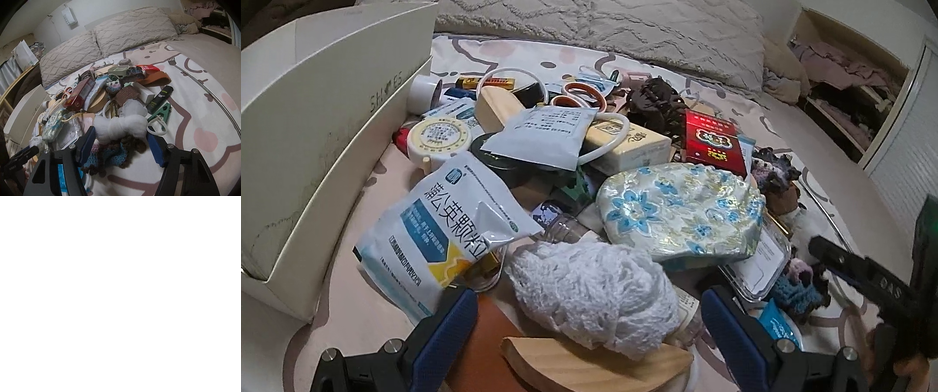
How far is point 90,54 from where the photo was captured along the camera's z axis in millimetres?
617

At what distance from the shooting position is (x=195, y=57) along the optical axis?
0.822 feet

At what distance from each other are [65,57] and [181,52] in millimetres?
828

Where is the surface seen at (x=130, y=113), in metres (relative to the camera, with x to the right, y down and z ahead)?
(0.012, 0.013, 0.122)

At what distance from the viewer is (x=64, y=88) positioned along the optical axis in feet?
1.470

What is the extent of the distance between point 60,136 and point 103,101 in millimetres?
121

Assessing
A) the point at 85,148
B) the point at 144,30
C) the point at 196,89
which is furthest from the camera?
the point at 144,30

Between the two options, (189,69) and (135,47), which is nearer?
(189,69)

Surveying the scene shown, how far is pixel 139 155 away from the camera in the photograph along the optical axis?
11.2cm

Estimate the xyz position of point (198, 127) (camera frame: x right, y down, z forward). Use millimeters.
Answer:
(114, 35, 100)

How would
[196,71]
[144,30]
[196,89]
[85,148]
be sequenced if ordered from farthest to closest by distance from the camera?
[144,30]
[196,71]
[196,89]
[85,148]

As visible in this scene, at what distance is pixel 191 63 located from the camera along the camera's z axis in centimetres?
20.2

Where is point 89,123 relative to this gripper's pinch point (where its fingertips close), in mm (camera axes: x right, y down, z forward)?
(-60, 1, 34)

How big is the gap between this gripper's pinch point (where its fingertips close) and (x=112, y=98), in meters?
0.078

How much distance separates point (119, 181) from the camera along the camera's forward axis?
9.2 cm

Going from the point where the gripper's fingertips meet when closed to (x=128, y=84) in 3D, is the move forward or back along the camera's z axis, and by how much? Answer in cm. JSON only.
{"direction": "forward", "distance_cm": 4.6}

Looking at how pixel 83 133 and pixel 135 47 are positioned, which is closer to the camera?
pixel 83 133

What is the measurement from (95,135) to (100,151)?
2.3 centimetres

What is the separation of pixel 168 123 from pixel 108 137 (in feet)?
0.301

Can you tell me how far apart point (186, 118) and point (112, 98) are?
140 millimetres

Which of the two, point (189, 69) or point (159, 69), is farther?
point (159, 69)

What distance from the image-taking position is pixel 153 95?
17.0 cm

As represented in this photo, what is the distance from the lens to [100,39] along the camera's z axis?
2.024ft

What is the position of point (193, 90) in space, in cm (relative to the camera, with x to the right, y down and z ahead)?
(14.9, -2.8, 15.0)

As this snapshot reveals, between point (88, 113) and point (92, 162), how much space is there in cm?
11.0

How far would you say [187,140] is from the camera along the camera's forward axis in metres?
0.096

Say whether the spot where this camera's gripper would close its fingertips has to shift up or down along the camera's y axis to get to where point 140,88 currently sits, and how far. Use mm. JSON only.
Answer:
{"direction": "up", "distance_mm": 67}
